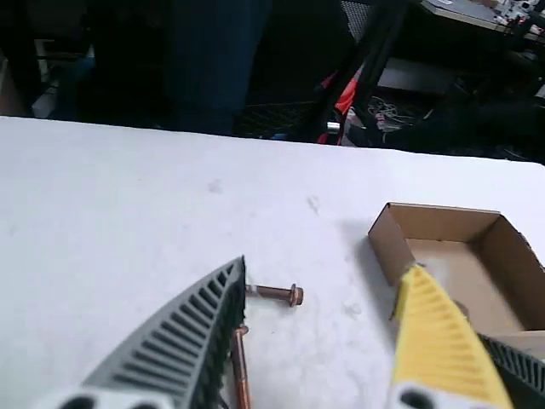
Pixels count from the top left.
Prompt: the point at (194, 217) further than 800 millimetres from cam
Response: No.

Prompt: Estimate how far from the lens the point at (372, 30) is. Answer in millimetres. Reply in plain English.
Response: The z-distance from the camera to the point at (372, 30) is 602 millimetres.

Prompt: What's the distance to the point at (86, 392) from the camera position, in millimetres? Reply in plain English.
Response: The distance between the lens and the point at (86, 392) is 73 millimetres.

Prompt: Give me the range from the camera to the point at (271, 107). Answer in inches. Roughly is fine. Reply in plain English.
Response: The z-distance from the camera to the point at (271, 107) is 26 inches.

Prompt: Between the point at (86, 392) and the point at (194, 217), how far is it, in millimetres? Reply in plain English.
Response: Going straight from the point at (194, 217) to the point at (86, 392) covers 298 millimetres.

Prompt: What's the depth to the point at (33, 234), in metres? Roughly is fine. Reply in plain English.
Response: The distance between the lens and the point at (33, 234) is 0.32 metres.

